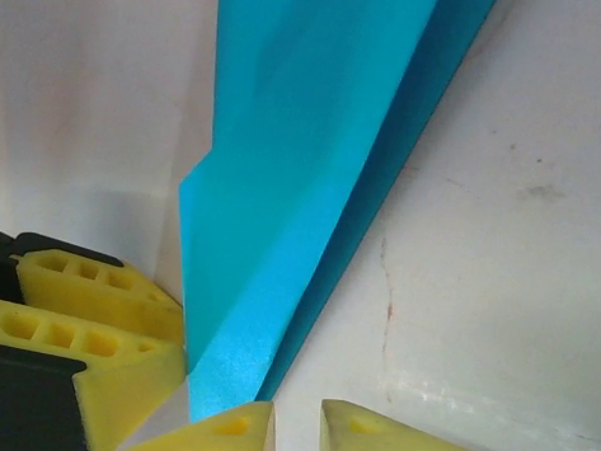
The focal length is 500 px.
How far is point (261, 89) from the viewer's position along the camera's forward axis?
12.8 cm

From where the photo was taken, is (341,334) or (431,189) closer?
(431,189)

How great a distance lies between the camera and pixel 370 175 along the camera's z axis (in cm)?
11.6

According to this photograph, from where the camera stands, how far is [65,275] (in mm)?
175

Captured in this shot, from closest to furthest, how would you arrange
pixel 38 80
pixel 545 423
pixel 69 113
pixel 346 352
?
pixel 545 423 < pixel 346 352 < pixel 69 113 < pixel 38 80

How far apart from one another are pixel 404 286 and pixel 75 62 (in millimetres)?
193

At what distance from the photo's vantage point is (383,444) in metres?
0.072

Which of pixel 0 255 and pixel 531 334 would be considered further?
pixel 0 255

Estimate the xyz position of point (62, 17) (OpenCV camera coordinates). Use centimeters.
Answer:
(-11.2, -9.8, 23.6)

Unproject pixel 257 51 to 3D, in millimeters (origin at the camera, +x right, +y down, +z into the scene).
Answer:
(-11, -45, 131)

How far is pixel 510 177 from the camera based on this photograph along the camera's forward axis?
100mm

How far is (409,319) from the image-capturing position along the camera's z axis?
11.9 centimetres

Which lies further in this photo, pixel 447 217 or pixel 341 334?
pixel 341 334

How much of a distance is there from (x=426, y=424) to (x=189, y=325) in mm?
78

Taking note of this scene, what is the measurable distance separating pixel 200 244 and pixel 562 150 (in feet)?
0.308

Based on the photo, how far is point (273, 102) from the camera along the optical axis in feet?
0.404

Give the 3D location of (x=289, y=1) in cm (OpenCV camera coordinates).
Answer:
(-0.3, -5.4, 12.2)

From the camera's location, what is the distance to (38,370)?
13.1 centimetres

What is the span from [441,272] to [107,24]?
173mm

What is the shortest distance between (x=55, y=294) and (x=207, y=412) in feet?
0.223

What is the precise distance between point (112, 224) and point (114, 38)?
3.07 inches

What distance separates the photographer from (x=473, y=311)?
0.108m

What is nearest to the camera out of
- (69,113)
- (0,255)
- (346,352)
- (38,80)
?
(346,352)
